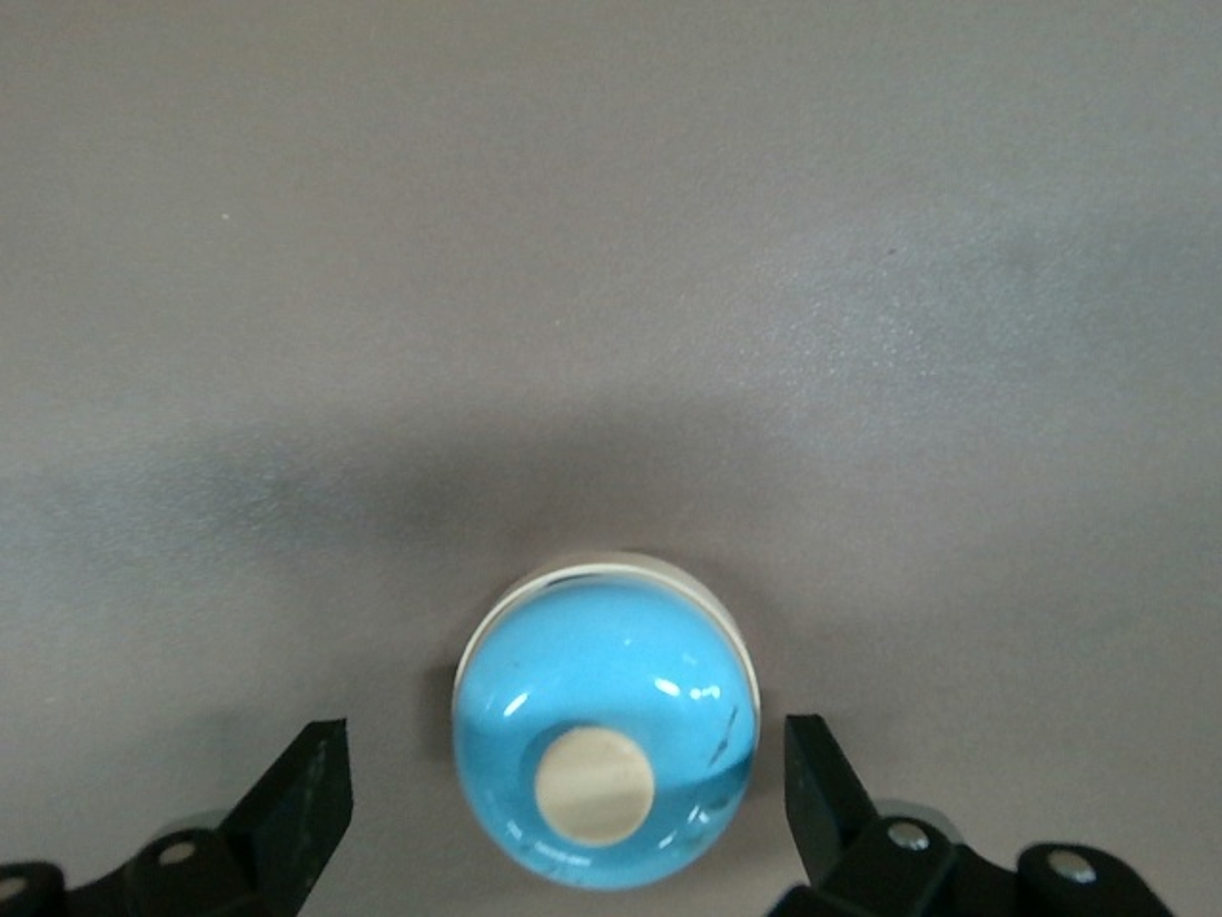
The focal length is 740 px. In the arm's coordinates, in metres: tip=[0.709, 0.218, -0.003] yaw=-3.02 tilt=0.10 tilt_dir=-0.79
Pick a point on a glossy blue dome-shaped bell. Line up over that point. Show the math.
Glossy blue dome-shaped bell: at (608, 696)
Going straight down, the gripper lands at: (566, 730)
Error right in the image ≈ 0.011 m
Error up in the image ≈ 0.020 m
Image right, in the arm's axes = (cos(yaw), sin(yaw)) = (cos(-3.02), sin(-3.02)) = (-0.993, -0.121)
Image up, in the arm's axes = (-sin(yaw), cos(yaw)) = (0.121, -0.993)
Move = error right × image right + error up × image up = 0.011 × (-0.993, -0.121) + 0.020 × (0.121, -0.993) = (-0.009, -0.021) m
New position = tip + move = (0.709, 0.218) + (-0.009, -0.021) = (0.700, 0.197) m
Length of the move = √((-0.009)² + (-0.021)²) = 0.023 m
Lined up before moving (within 0.02 m)? 0.023 ≥ 0.02, so no
